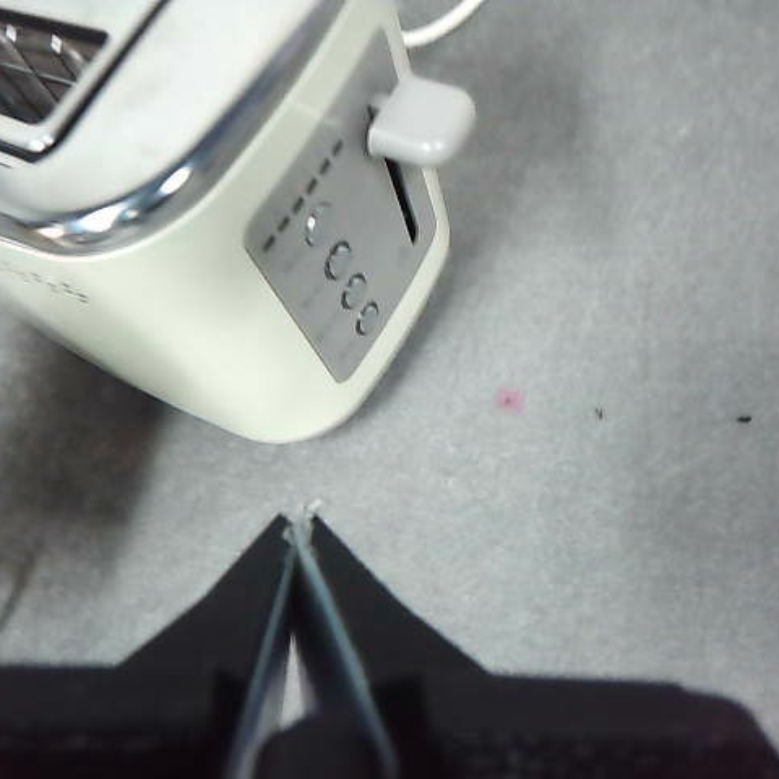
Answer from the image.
Measure the gap from the fingertips to the toaster at <153, 195>.
A: 6.8 in
B: 2.4 in
C: 11.3 in
D: 4.1 in
D
